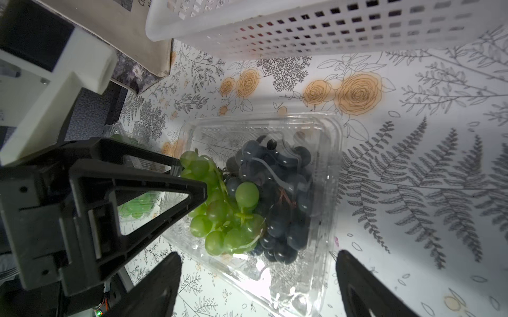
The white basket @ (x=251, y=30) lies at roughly 16 cm from the camera.
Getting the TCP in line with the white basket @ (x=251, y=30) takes 1 cm left and 11 cm up.
